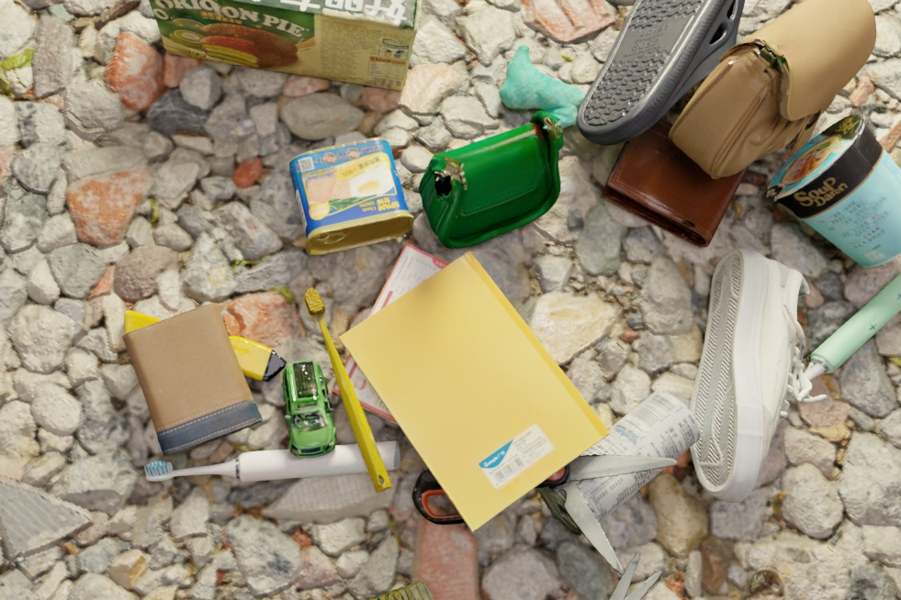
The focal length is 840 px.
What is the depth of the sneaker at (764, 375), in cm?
77.5
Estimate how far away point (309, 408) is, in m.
0.722
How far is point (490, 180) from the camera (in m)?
0.733
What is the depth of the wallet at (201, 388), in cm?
73.4
